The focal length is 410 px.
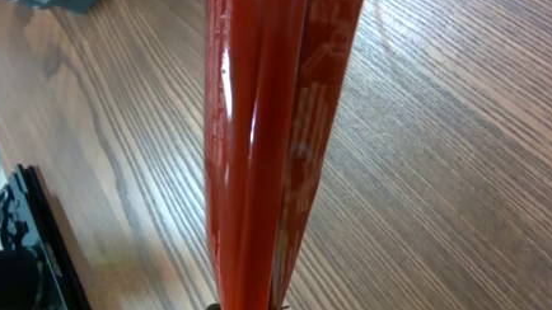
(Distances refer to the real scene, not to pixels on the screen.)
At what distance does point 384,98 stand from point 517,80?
7.1 centimetres

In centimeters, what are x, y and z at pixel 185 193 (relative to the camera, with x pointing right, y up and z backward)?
(-7.8, -3.3, -34.5)

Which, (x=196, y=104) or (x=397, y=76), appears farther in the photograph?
(x=196, y=104)

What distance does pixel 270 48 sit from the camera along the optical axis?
0.07 meters

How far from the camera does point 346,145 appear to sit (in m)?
0.28

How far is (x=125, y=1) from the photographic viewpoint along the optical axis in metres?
0.43

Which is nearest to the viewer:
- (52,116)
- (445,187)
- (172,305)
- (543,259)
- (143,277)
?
(543,259)

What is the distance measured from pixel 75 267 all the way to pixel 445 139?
36.9cm

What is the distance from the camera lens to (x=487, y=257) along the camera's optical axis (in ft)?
0.73

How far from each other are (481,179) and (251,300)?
0.637 ft

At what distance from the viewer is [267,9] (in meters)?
0.07

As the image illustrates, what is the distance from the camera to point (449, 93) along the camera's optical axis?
0.816ft

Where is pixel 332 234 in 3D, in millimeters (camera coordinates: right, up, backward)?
(36, -52, -271)

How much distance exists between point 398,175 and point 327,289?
0.09 metres

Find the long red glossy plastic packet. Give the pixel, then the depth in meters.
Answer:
[263, 136], 0.072 meters

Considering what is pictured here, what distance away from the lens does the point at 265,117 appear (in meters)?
0.07

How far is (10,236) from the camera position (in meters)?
0.44

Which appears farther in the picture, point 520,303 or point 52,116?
point 52,116
